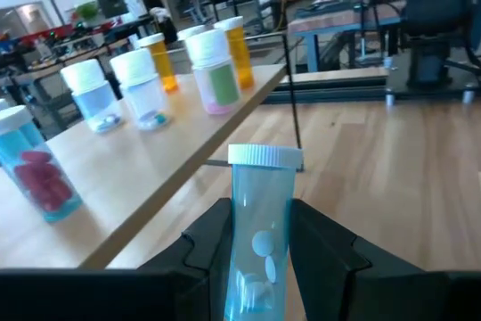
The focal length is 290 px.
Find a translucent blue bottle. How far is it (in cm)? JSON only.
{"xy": [7, 133], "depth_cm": 14.4}
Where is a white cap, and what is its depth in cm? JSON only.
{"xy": [247, 154], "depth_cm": 9.7}
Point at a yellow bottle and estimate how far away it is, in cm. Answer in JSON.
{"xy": [245, 67], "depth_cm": 28.0}
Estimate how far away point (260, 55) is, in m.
3.953
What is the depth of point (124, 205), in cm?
16.2
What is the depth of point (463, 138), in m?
0.371
